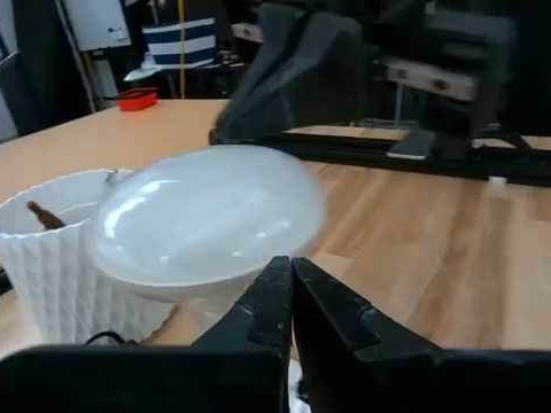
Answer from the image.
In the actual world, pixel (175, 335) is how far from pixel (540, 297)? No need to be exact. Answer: ~30 cm.
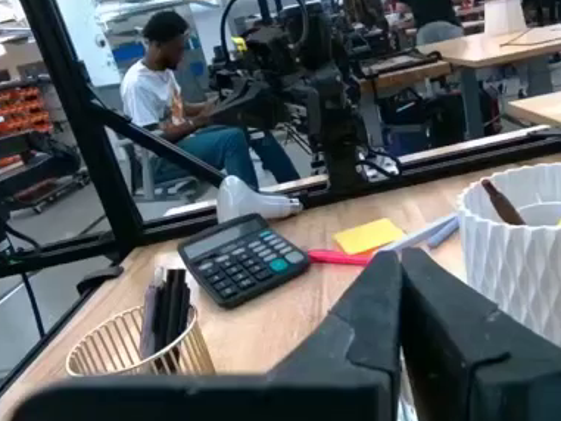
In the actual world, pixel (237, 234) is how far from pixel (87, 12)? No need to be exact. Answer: ~463 cm.
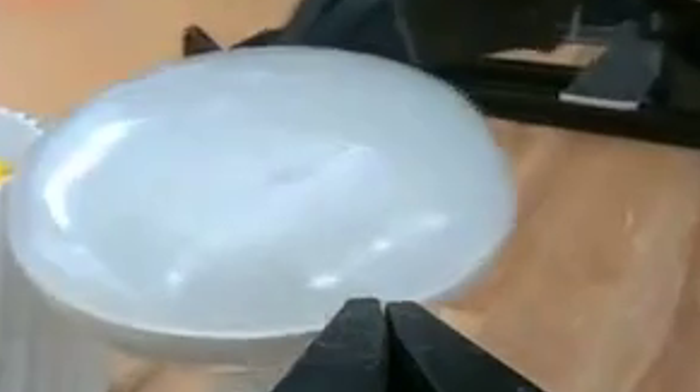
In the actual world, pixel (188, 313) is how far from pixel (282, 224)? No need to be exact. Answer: ~2 cm.
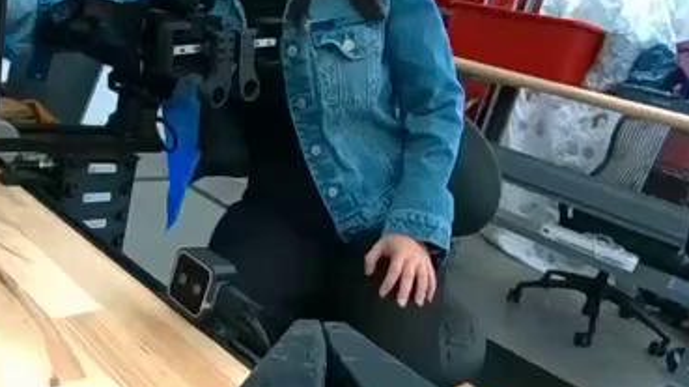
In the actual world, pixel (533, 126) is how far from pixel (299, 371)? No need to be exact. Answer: ~192 cm.
